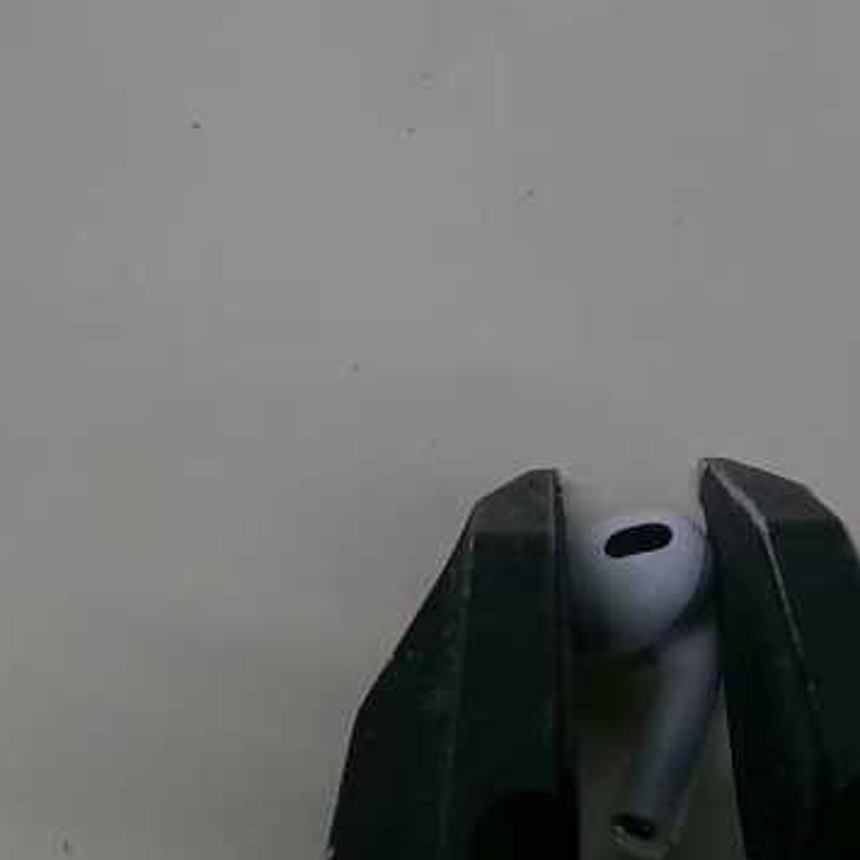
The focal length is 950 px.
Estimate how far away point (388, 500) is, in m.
0.105
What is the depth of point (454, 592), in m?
0.075
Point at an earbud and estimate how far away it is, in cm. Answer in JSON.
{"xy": [640, 575], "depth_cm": 8.8}
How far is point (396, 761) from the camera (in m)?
0.064
